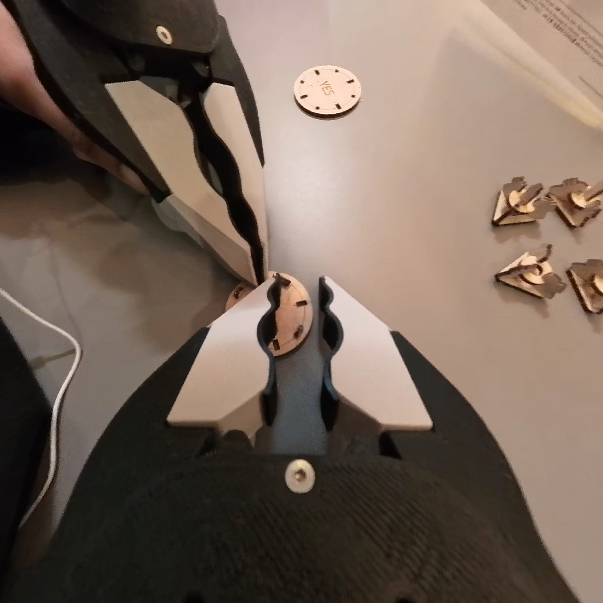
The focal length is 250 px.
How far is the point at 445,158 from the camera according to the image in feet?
0.607

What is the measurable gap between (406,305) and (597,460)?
12.0 centimetres

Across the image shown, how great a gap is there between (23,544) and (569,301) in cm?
32.3

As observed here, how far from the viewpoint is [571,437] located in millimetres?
133

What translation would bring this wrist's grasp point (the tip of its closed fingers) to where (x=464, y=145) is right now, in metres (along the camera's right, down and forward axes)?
(0.121, -0.101, 0.035)

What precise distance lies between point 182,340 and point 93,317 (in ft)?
0.192

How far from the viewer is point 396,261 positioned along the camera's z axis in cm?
16.3

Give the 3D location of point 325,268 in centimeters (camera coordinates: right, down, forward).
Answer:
(1.5, -2.1, 16.2)

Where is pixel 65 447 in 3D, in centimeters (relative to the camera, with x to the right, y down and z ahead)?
(-12.6, 7.8, 13.5)

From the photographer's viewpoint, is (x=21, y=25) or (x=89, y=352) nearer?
(x=21, y=25)

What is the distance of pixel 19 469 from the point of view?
0.124 meters

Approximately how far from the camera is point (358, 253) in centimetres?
16.5

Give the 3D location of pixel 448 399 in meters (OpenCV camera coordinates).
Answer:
(0.040, 0.027, 0.069)

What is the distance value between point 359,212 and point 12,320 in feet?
0.755

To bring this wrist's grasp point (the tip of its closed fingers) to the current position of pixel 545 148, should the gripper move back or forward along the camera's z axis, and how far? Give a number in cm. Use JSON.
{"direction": "forward", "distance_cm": 3.3}

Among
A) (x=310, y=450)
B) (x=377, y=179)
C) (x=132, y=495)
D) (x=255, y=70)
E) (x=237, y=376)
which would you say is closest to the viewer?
(x=132, y=495)

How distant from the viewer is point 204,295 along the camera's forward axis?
0.158 meters

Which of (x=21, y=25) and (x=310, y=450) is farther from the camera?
(x=310, y=450)

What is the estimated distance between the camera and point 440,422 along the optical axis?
64 millimetres

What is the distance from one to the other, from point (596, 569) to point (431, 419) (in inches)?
5.89

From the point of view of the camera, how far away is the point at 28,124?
0.187 m

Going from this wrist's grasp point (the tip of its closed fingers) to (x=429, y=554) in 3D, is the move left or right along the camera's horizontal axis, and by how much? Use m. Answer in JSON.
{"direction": "right", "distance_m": 0.021}

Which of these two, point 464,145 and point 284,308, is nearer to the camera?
point 284,308

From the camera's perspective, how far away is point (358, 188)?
17.9 centimetres

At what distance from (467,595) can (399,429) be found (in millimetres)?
28

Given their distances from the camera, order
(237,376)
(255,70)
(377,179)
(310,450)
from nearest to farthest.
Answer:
(237,376)
(310,450)
(377,179)
(255,70)

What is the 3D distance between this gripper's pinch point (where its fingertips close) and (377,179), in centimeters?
9.5
